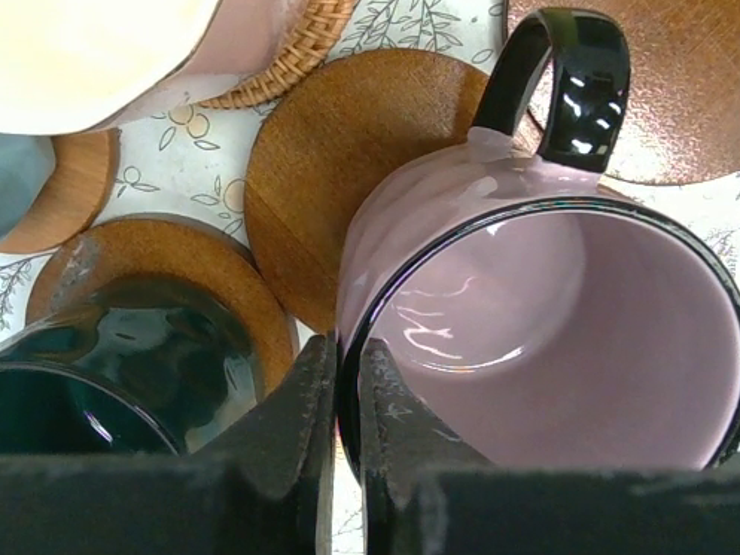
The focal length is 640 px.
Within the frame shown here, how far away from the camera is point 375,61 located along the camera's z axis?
0.691ft

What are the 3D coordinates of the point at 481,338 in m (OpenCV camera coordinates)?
(0.033, 0.018, 0.193)

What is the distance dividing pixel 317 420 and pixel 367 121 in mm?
142

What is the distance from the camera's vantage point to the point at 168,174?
0.239 meters

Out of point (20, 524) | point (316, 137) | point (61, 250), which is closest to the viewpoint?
point (20, 524)

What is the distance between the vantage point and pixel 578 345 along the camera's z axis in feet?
0.590

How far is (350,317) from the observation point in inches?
5.38

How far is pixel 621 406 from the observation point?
0.163 meters

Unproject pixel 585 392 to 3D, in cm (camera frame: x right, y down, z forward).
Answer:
(5.8, 3.1, 17.2)

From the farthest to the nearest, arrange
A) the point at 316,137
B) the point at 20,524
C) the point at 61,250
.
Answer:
the point at 61,250 → the point at 316,137 → the point at 20,524

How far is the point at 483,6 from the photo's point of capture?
212 millimetres

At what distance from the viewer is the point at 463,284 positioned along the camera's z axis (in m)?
0.186

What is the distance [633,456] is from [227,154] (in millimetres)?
166

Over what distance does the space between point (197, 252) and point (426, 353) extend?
0.315 feet

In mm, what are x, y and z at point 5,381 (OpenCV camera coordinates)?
(-114, 32, 196)

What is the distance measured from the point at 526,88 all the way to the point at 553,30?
14mm

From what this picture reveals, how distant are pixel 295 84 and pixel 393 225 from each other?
0.302 ft

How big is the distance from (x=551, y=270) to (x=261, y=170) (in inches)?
4.14

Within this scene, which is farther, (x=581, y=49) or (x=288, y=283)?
(x=288, y=283)

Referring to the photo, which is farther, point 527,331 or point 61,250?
point 61,250

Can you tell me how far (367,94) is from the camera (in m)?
0.213

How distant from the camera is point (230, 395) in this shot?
203 millimetres

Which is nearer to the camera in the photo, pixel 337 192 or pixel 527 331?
pixel 527 331
